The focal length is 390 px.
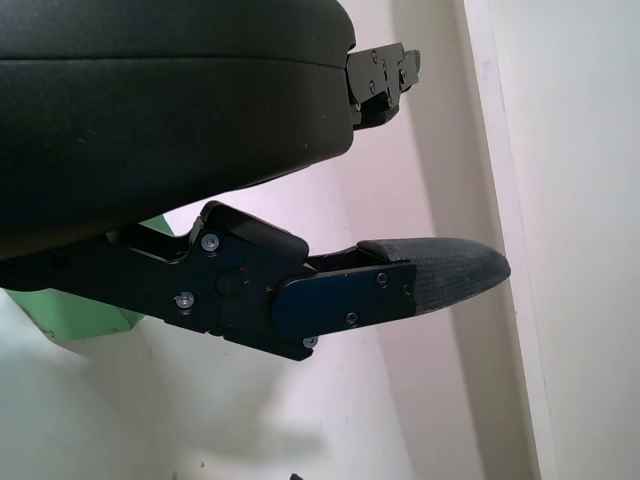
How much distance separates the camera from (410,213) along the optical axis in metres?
0.563

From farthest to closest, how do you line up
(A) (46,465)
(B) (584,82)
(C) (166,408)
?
(B) (584,82) > (C) (166,408) > (A) (46,465)

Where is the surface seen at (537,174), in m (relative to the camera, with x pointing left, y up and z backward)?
(-0.277, 0.079, -0.495)

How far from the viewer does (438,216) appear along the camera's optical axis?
0.554 meters

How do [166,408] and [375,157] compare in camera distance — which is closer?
[166,408]

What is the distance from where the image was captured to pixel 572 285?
517 mm

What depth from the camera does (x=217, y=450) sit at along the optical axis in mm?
236

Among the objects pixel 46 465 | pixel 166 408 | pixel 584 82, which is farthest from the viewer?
pixel 584 82

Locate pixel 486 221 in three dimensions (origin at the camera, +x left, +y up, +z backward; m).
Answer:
(-0.228, 0.020, -0.533)

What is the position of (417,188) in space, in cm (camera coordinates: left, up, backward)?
(-13.8, 6.7, -55.0)

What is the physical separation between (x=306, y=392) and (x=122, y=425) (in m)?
0.202

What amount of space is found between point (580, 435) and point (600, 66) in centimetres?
50.1

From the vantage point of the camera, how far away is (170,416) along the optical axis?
0.683ft

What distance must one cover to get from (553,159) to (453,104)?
142 mm

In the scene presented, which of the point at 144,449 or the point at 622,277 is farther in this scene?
the point at 622,277

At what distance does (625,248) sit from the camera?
49.1 cm

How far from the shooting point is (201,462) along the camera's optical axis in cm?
22.3

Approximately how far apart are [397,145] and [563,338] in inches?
13.84

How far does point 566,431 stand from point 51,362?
0.664 metres

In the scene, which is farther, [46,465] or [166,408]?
[166,408]

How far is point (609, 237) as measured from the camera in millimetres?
493

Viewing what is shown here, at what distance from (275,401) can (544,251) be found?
40.7cm

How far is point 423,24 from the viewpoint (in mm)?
484
